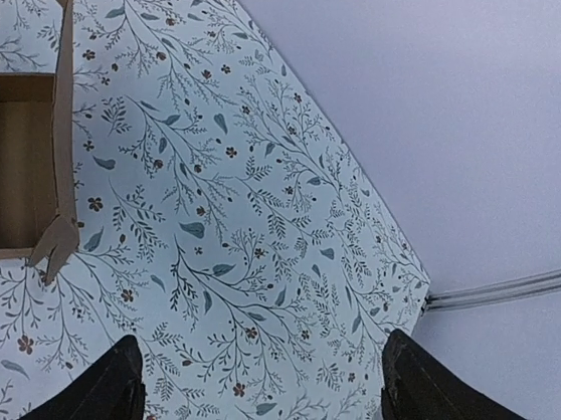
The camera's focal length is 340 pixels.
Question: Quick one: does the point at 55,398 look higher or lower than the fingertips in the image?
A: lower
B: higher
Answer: A: lower

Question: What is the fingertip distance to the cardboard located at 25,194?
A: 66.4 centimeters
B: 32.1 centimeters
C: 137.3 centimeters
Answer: B: 32.1 centimeters

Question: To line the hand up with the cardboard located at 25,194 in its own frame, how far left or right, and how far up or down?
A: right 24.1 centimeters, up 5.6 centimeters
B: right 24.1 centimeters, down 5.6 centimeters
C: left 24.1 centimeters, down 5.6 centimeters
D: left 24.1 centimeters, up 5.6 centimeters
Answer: C: left 24.1 centimeters, down 5.6 centimeters

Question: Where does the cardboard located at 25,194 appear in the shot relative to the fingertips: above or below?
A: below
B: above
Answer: B: above

